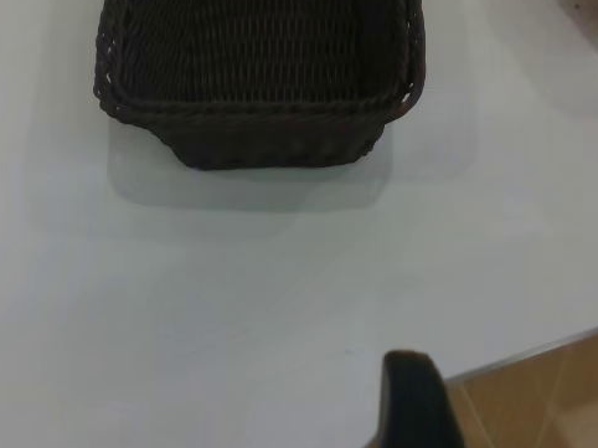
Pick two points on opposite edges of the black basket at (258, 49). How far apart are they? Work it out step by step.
Real size ~ 19.4 cm
Edges: (96, 47), (424, 47)
Apparent size = 424 - 96 = 328 px
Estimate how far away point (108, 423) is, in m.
0.468
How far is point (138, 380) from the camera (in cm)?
47.9
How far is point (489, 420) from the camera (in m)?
1.297
